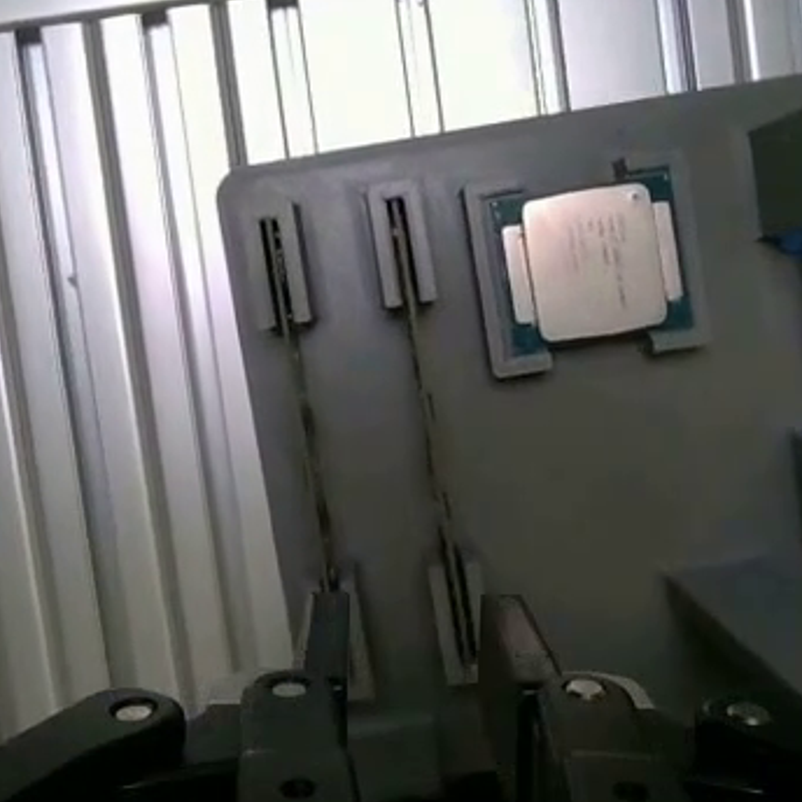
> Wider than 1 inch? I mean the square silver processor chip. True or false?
true
